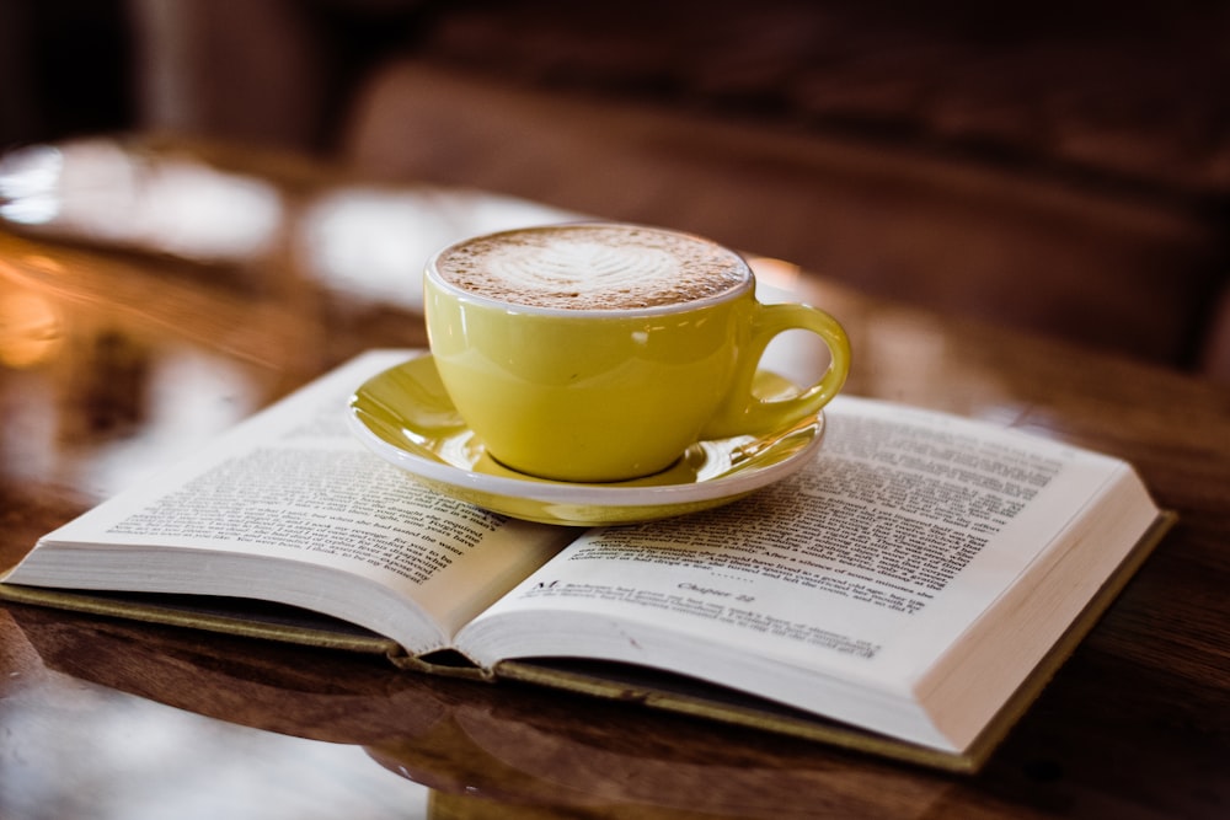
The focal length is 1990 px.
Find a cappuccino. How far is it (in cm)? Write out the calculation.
Position in the image: (593, 268)
Edges: (436, 266), (748, 271)
Size in pixels = √((748 − 436)² + (271 − 266)²) = 312 px
Real size ≈ 9.4 cm
Distance from the camera = focal length × real size / size in pixels = 1990 × 9.4 / 312 = 60.0 cm
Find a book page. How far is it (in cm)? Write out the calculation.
Position in the image: (839, 545)
Edges: (490, 614), (1114, 471)
Size in pixels = √((1114 − 490)² + (614 − 471)²) = 640 px
Real size ≈ 18.2 cm
Distance from the camera = focal length × real size / size in pixels = 1990 × 18.2 / 640 = 56.6 cm
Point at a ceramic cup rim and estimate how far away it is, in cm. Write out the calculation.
Position in the image: (591, 311)
Edges: (426, 274), (753, 282)
Size in pixels = √((753 − 426)² + (282 − 274)²) = 327 px
Real size ≈ 9.5 cm
Distance from the camera = focal length × real size / size in pixels = 1990 × 9.5 / 327 = 57.8 cm
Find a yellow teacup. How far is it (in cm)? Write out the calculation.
Position in the image: (609, 348)
Edges: (428, 330), (849, 366)
Size in pixels = √((849 − 428)² + (366 − 330)²) = 423 px
Real size ≈ 12.3 cm
Distance from the camera = focal length × real size / size in pixels = 1990 × 12.3 / 423 = 57.9 cm
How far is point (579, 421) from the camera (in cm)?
57.4
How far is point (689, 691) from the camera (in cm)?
52.4
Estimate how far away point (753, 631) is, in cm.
51.8
